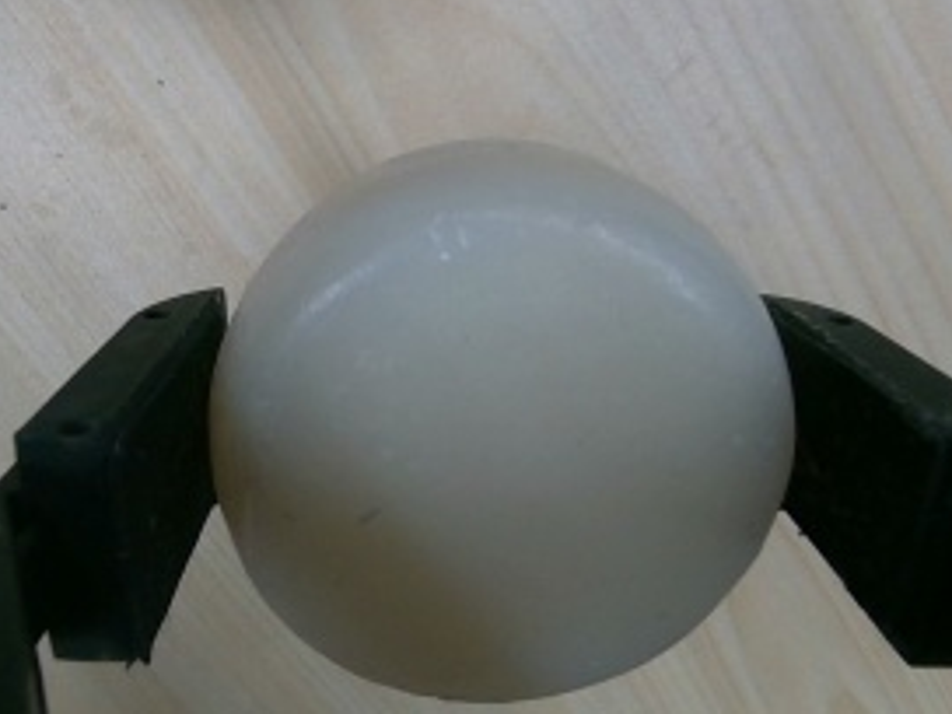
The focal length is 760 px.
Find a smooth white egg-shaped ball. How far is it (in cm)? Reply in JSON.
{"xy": [502, 407], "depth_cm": 7.6}
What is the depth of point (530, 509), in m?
0.079
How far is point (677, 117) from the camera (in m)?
0.170
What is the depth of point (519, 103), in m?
0.166
